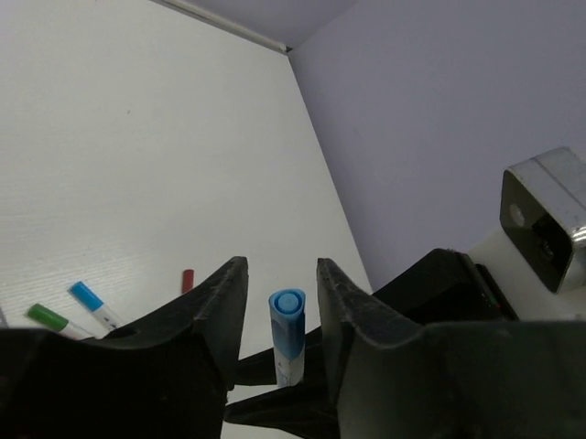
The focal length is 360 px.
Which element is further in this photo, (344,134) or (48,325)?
(344,134)

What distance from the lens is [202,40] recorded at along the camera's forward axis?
59.9 centimetres

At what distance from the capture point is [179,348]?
0.217 feet

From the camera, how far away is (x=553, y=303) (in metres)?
0.141

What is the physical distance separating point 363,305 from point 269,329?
44.1cm

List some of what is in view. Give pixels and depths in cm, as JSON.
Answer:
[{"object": "light blue cap", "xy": [286, 318], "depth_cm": 12.4}]

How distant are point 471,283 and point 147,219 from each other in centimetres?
36.1

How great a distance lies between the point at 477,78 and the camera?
0.660 metres

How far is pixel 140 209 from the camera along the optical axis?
41.1 centimetres

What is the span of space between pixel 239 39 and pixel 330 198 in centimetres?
36.0

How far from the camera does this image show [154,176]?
1.440ft

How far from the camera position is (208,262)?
1.522 feet

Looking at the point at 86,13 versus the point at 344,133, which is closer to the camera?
the point at 86,13

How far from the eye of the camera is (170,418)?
0.216ft

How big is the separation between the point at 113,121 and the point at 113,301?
0.211 metres

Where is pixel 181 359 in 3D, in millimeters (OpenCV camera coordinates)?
(-21, 25, 67)

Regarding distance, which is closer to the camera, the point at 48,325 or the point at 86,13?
the point at 48,325

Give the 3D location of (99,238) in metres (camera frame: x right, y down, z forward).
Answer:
(-0.201, 0.014, 0.365)
